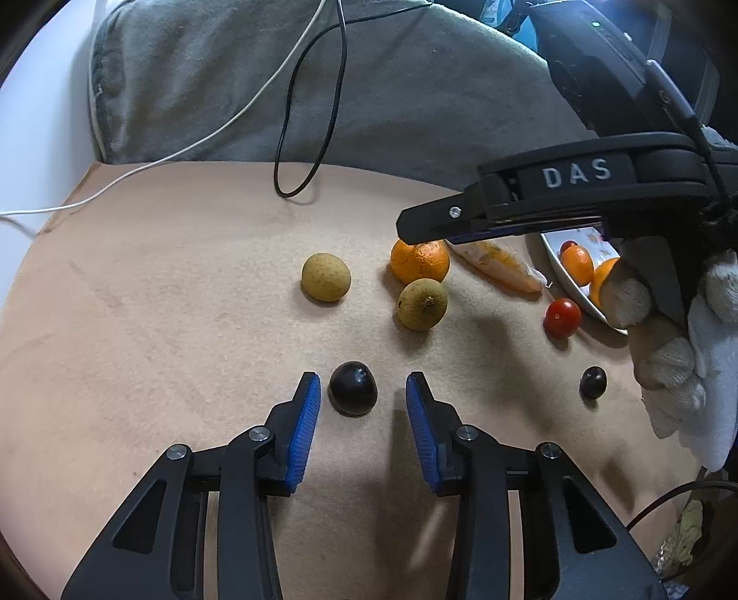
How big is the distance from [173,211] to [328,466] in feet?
0.649

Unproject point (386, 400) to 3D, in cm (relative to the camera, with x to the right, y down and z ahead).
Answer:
(1.0, 4.4, 12.8)

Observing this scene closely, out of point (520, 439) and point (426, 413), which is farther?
point (520, 439)

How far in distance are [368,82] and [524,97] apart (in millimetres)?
152

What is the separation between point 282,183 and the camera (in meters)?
0.212

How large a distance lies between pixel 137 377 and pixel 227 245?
0.317 feet

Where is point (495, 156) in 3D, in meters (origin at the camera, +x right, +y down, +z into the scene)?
(0.137, -0.157, 0.244)

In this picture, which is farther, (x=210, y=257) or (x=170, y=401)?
(x=210, y=257)

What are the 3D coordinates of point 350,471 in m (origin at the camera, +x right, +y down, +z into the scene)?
(-0.006, 0.069, 0.104)

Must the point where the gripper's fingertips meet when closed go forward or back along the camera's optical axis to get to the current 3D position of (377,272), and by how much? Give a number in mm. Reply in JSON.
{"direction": "forward", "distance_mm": 46}

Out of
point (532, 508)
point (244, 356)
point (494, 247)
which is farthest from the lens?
point (494, 247)

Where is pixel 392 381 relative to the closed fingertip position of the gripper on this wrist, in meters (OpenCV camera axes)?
(0.014, 0.002, 0.005)

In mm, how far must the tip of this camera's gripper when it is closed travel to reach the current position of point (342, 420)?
22

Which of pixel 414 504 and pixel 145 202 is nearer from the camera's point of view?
pixel 414 504

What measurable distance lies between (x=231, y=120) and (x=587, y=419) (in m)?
0.377

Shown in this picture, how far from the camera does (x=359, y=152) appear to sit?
242 mm

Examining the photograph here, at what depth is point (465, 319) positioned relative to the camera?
17.1cm

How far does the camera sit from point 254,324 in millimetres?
135

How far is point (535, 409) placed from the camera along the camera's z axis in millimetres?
141

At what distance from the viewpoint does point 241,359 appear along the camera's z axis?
0.401 ft

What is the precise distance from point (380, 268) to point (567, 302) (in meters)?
0.145

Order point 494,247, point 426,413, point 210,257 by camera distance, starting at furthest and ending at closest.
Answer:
point 494,247 → point 210,257 → point 426,413

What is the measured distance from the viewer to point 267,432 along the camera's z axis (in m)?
0.076

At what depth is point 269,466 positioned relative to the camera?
6.6 cm

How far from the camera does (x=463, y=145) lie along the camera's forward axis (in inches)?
9.29

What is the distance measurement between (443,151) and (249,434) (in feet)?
0.917

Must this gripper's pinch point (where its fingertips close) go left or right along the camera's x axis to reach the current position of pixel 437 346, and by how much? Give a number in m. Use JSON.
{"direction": "right", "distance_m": 0.041}
